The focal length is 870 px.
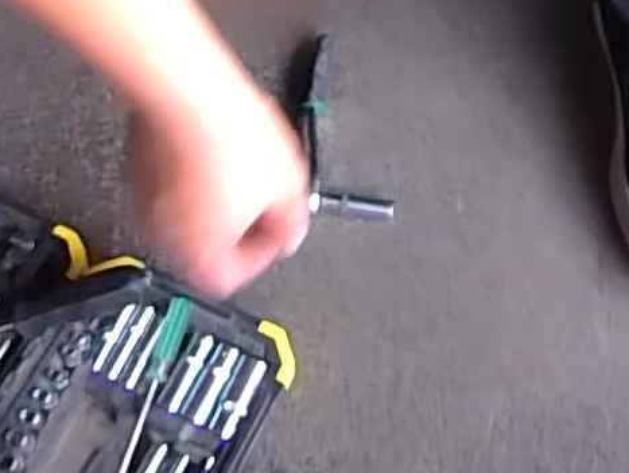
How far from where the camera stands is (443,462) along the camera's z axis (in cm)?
55.9

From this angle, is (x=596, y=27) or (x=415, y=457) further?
(x=596, y=27)

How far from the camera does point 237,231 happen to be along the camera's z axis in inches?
18.16

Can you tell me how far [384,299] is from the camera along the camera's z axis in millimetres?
603

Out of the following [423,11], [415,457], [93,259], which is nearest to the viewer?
[415,457]

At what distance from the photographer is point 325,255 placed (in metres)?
0.619

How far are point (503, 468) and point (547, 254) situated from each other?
14.9 centimetres

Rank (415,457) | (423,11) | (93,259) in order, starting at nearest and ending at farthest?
(415,457) → (93,259) → (423,11)

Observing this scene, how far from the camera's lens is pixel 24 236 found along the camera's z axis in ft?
2.035

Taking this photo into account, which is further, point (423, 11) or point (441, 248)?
point (423, 11)

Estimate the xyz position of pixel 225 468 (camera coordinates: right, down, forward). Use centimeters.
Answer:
(-5.4, 14.2, 54.9)

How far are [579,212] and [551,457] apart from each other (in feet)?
0.563

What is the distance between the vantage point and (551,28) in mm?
670

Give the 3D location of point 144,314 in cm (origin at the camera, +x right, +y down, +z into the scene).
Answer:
(-11.0, 5.0, 57.8)

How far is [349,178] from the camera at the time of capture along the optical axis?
25.17 inches

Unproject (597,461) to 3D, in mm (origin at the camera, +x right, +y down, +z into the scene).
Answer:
(179, 143, 552)

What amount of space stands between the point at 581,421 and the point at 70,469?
32.7 centimetres

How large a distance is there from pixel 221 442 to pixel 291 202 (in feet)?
0.571

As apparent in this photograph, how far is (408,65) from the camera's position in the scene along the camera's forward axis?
0.672m

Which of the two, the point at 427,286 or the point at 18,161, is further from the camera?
the point at 18,161

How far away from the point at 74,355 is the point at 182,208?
18.8 cm

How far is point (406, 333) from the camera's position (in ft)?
1.945

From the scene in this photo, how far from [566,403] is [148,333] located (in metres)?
0.275
